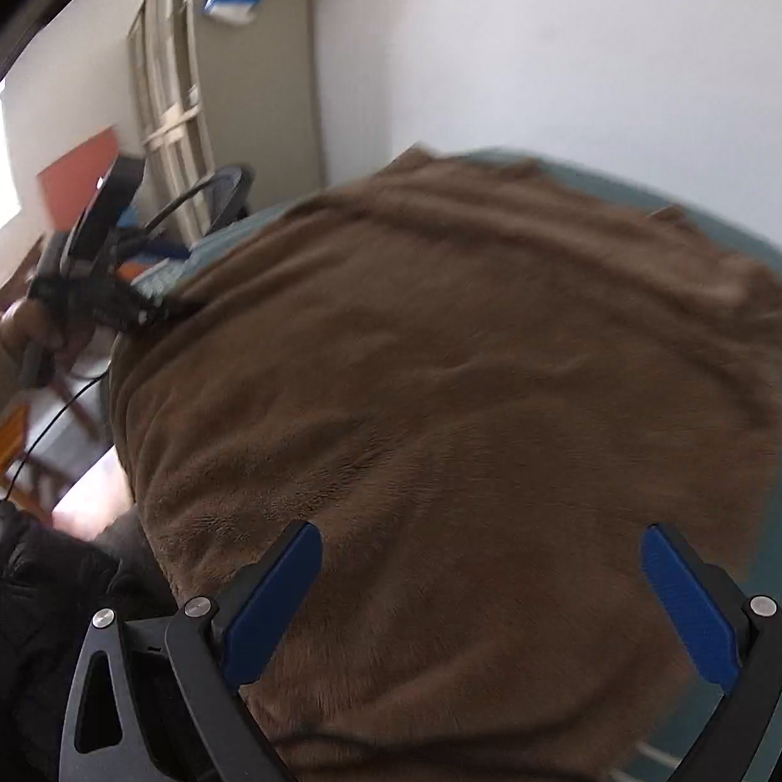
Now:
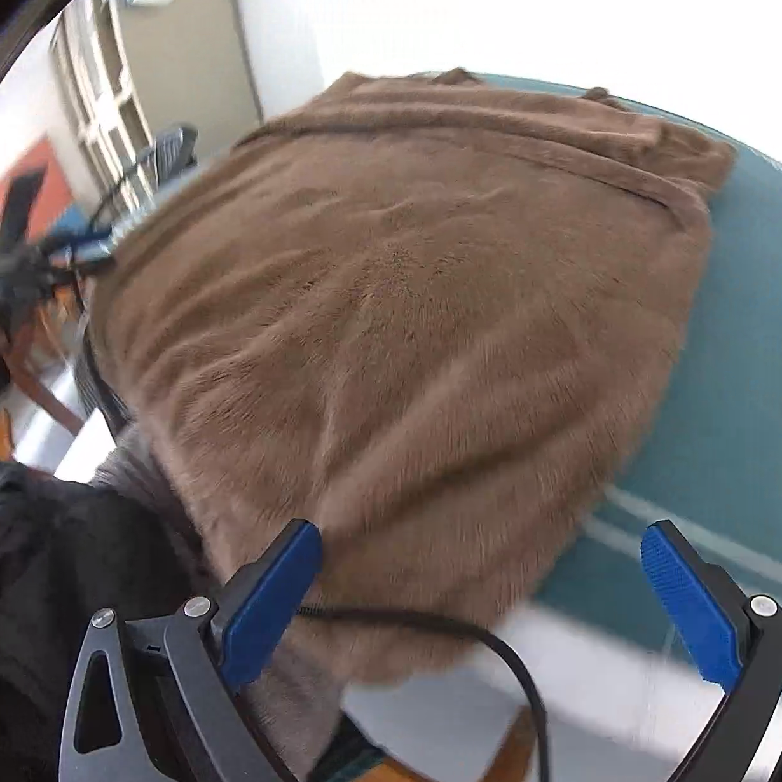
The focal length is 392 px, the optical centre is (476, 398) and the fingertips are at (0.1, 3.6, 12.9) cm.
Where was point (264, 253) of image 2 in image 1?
[306, 402]
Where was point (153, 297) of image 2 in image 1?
[179, 415]
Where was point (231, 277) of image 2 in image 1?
[266, 426]
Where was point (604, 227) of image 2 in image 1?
[682, 420]
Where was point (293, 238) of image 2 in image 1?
[340, 388]
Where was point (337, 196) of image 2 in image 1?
[393, 333]
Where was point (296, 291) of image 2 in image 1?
[340, 475]
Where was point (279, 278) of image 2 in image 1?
[321, 449]
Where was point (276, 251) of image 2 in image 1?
[319, 403]
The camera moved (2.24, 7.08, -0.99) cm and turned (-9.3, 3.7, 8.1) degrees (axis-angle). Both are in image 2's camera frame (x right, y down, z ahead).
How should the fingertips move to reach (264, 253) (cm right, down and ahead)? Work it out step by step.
Same point in image 1: (306, 402)
Lens distortion: too large to triangulate
Estimated depth ≈ 19.7 cm
Right of the camera ≈ -12.7 cm
Down from the camera ≈ -8.6 cm
Offset = (right, down, depth) - fingertips = (-12.7, -8.6, 19.7) - (0.1, 3.6, 12.9) = (-12.8, -12.2, 6.8) cm
Between the fingers? no
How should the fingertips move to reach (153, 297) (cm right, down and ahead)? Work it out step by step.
Same point in image 1: (179, 415)
Lens distortion: too large to triangulate
Estimated depth ≈ 18.3 cm
Right of the camera ≈ -21.0 cm
Down from the camera ≈ -6.6 cm
Offset = (right, down, depth) - fingertips = (-21.0, -6.6, 18.3) - (0.1, 3.6, 12.9) = (-21.1, -10.2, 5.4) cm
Between the fingers? no
